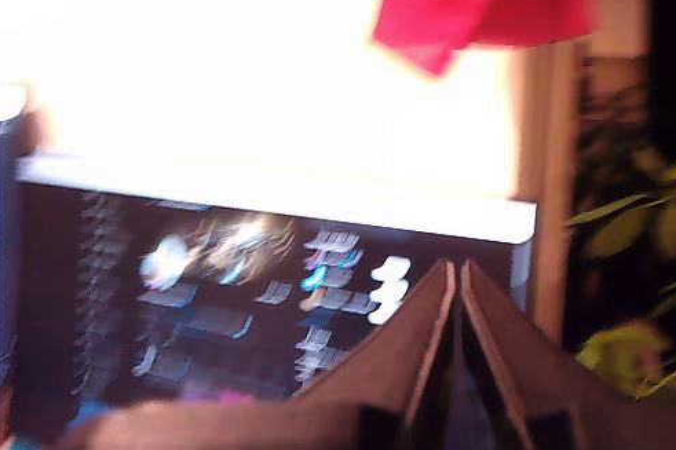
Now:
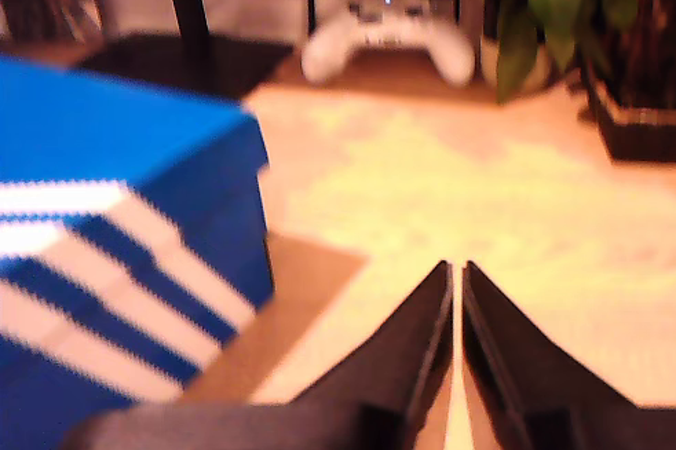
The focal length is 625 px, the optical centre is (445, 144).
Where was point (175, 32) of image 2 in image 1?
out of view
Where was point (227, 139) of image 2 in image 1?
out of view
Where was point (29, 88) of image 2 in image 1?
out of view
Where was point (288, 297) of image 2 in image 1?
out of view
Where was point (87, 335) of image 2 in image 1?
out of view
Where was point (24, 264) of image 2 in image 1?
out of view
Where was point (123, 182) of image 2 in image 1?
out of view
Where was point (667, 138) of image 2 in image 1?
out of view
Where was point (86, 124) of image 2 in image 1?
out of view
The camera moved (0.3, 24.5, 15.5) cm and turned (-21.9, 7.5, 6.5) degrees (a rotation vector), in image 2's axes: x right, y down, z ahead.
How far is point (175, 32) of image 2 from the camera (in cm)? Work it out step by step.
Match in image 1: out of view, so can't triangulate
Depth ≈ 66.4 cm
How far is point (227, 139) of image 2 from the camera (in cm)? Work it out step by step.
Match in image 1: out of view, so can't triangulate
Depth ≈ 26.6 cm
